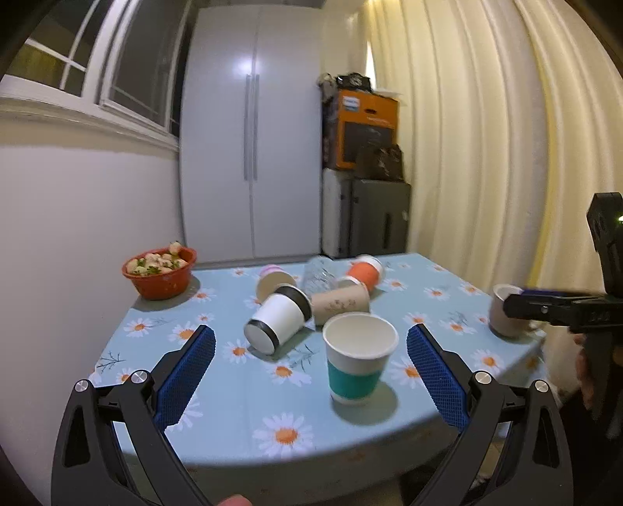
Find a teal-banded cup. Give the pixel, then the depth in millimetres.
=> (356, 360), 199 mm
At what distance from the camera does the table at (241, 405) appear? A rough figure will do. Answer in a sentence.
=> The distance from the camera to the table at (241, 405) is 231 mm.
